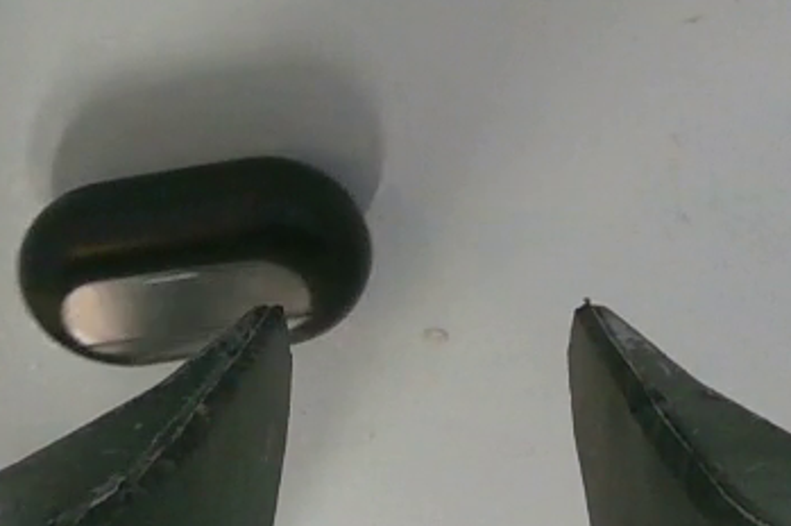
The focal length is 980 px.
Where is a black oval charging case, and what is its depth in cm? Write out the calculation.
Location: (159, 252)
Endpoints: (21, 287), (368, 235)
Size in the image = √((368 − 21)² + (287 − 235)²) = 351 px
Actual size ≈ 6.6 cm
Depth = focal length × actual size / size in the image = 980 × 6.6 / 351 = 18.4 cm
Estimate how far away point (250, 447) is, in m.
0.112
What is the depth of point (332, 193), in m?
0.178
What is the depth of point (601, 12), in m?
0.169
